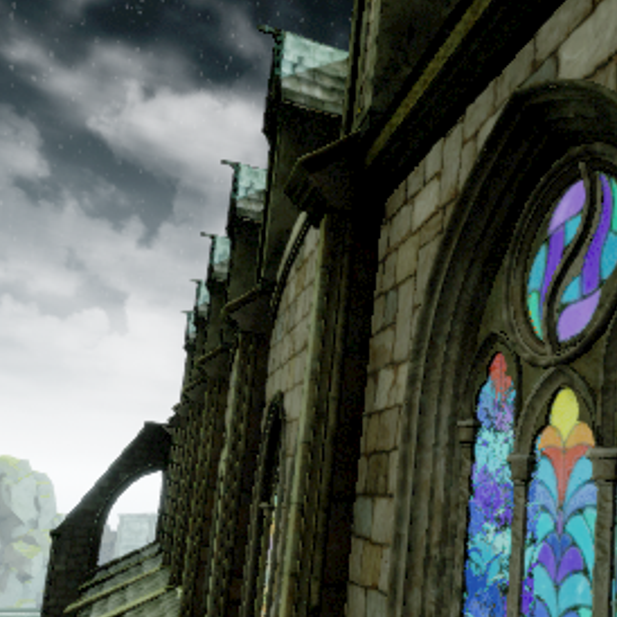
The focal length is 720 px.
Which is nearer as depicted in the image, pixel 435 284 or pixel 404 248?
pixel 435 284

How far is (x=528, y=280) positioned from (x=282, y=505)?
5.87 meters

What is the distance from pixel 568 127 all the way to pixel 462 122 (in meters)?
1.17

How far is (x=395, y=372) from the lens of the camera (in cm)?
586

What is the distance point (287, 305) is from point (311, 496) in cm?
556

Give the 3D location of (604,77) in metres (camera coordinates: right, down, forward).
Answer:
(1.43, -1.11, 3.41)

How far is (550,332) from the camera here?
427 centimetres

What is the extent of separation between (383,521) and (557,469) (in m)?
1.55

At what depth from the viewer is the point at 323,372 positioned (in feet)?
21.8

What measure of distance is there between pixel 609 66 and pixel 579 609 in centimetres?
2961

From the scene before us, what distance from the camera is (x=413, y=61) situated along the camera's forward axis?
7008 millimetres

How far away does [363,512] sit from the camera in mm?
6059

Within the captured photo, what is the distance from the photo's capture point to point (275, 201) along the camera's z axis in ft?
42.2

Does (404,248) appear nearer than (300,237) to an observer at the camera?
Yes

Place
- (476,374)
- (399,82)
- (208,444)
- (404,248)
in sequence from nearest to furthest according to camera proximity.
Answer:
(476,374), (404,248), (399,82), (208,444)

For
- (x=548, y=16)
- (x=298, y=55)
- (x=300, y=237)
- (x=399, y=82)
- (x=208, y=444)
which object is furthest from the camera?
(x=208, y=444)

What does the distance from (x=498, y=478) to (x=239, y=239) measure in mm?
14103

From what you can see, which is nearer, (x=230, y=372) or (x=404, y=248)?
(x=404, y=248)

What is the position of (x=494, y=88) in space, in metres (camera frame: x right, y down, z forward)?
(1.24, -1.42, 4.77)

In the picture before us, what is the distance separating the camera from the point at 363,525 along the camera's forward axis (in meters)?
6.01

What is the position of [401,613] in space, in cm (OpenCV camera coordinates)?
(67, 224, 503)

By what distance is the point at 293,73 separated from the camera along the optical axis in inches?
538

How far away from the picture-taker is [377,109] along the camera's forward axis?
674 centimetres
